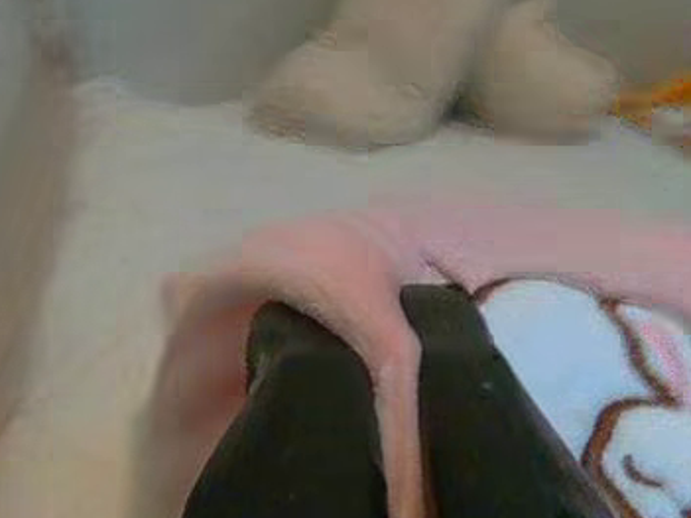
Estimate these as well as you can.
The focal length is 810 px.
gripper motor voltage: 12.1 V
depth from camera for the spot at pixel [434, 8]
No need to be exact. Reply in plain English.
Answer:
100 centimeters or so.
From where this photo was taken, how far away is the spot seen at [432, 16]? No need to be exact. Reply in plain English.
Answer:
It's roughly 100 centimeters from the lens.
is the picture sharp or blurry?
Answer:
it's pretty blurry, with soft, smeared detail.
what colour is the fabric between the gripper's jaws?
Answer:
the fabric there is pink.
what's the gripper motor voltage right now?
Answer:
the gripper motor voltage reads 12.1 V.
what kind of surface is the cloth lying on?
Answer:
a pale, whitish surface
